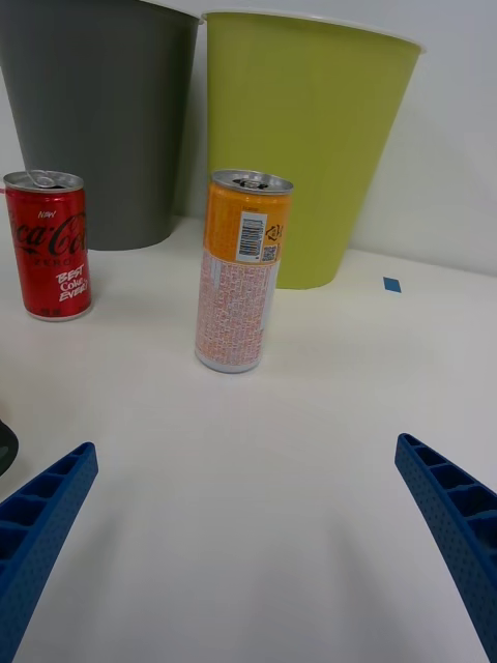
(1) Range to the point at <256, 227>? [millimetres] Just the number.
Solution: 236
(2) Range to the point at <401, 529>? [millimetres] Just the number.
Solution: 211
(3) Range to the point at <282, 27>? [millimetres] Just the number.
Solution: 297
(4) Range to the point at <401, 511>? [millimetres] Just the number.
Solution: 221
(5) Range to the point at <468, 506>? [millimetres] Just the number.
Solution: 114
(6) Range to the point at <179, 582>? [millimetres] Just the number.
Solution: 175
